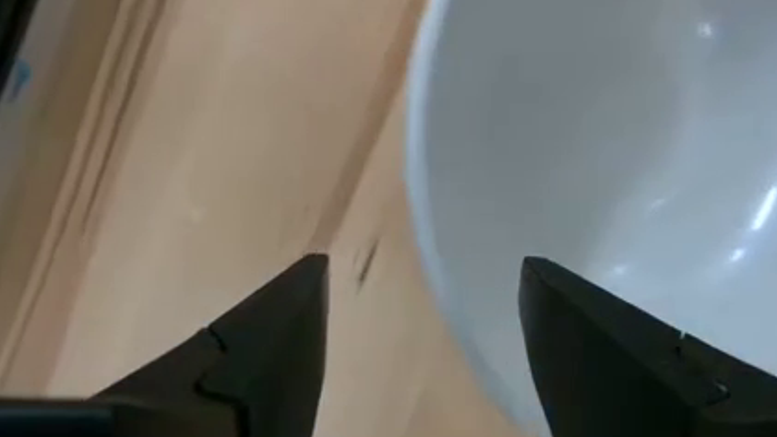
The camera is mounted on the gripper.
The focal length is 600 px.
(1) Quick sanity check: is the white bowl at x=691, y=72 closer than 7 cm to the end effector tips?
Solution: No.
